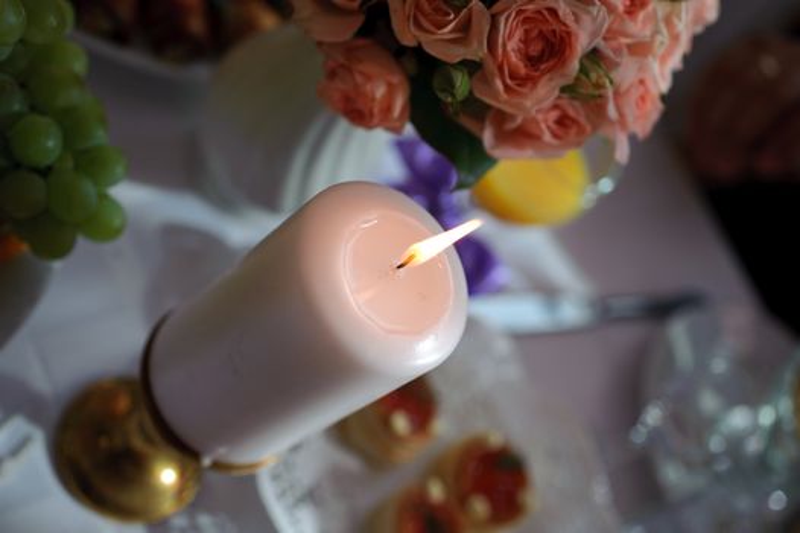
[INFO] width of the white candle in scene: 73 mm.
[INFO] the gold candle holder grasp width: 90 mm.
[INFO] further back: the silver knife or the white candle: The silver knife.
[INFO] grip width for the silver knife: 21 mm.
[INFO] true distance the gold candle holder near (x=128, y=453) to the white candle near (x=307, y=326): 144 mm.
